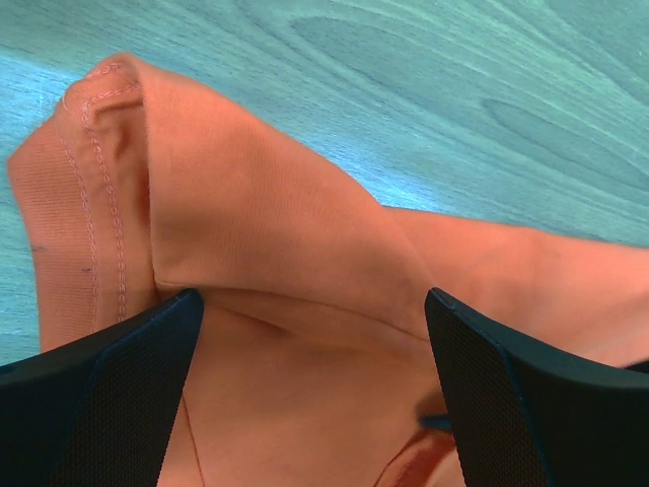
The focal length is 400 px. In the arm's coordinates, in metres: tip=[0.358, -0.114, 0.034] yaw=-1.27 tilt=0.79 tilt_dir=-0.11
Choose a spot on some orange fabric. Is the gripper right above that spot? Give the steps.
Orange fabric: pixel (154, 188)
Going straight down, the gripper lands at: (308, 296)
Gap right in the picture ~ -0.052 m
Gap up in the picture ~ 0.041 m
Picture right, in the arm's axes = (cos(yaw), sin(yaw)) = (cos(-1.27), sin(-1.27)) = (0.296, -0.955)
Picture up, in the arm's axes = (-sin(yaw), cos(yaw)) = (0.955, 0.296)
Move = gap right * picture right + gap up * picture up = -0.052 * (0.296, -0.955) + 0.041 * (0.955, 0.296) = (0.024, 0.062) m
Goal = tip + move = (0.358, -0.114) + (0.024, 0.062) = (0.382, -0.052) m
Length of the move = sqrt(0.024**2 + 0.062**2) = 0.066 m
Lined up (within 0.02 m)? 0.066 >= 0.02, so no
